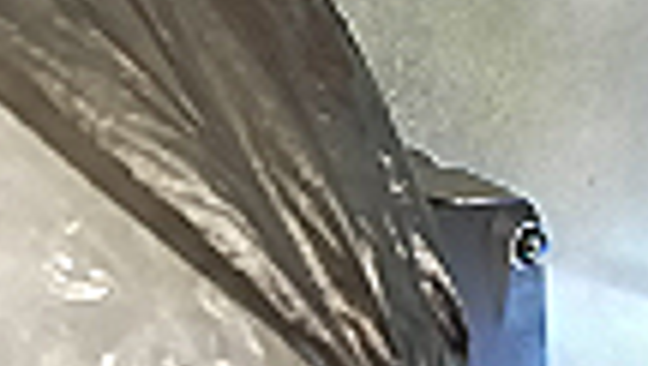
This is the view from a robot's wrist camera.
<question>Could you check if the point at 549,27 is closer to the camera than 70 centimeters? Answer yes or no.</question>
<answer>no</answer>
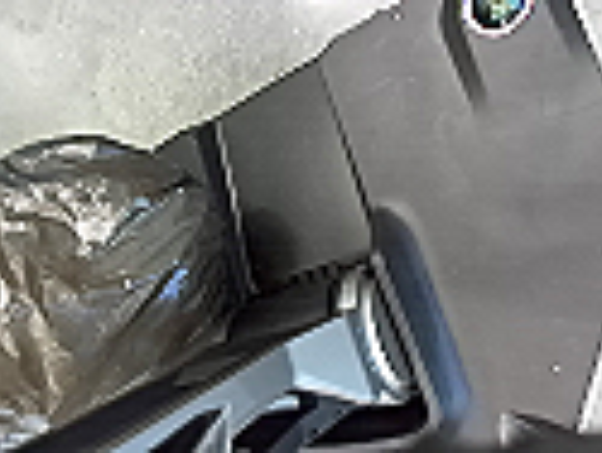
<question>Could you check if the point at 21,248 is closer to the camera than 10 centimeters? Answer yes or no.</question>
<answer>no</answer>
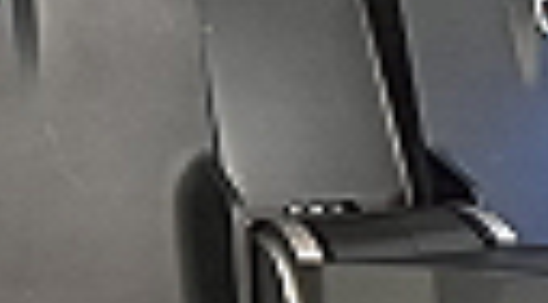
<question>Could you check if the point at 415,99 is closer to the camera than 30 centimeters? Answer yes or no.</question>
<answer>no</answer>
